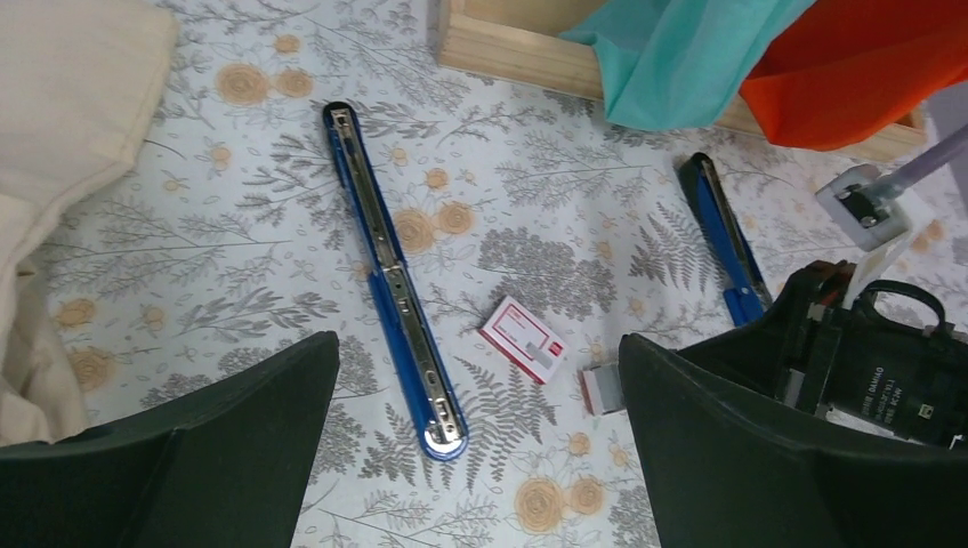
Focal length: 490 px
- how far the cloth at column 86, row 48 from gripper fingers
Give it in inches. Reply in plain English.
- The Euclidean distance from the gripper fingertips to the cloth at column 86, row 48 is 15.7in.
